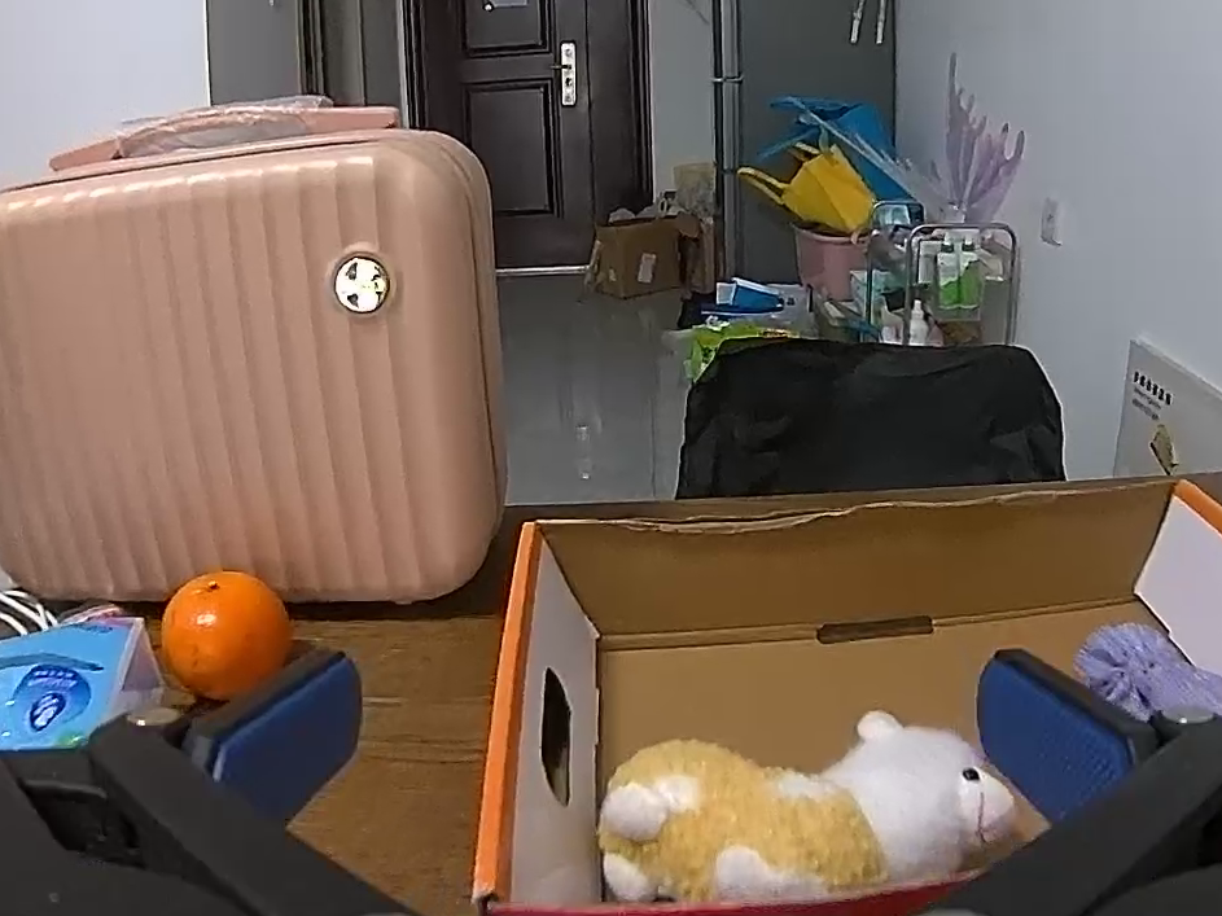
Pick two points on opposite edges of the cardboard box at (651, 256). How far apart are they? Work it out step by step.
Real span: about 44.3 cm
Endpoints: (589, 264), (689, 252)
Apparent span = sqrt((689 - 589)^2 + (264 - 252)^2) = 101 px
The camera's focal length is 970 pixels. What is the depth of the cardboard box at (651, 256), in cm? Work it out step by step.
Depth = focal length * real span / apparent span = 970 * 44.3 / 101 = 425.5 cm
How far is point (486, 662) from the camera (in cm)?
44.0
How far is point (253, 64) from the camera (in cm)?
260.8
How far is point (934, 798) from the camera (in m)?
0.284
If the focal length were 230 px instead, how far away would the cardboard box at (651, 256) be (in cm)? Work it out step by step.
Depth = focal length * real span / apparent span = 230 * 44.3 / 101 = 100.9 cm
